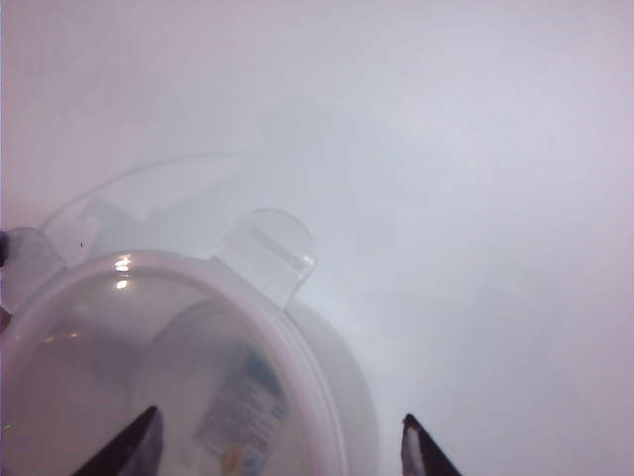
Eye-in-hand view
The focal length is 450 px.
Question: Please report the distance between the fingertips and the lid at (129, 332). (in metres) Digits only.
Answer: 0.196

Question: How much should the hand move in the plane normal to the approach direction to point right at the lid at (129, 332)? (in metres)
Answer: left 0.106 / down 0.102

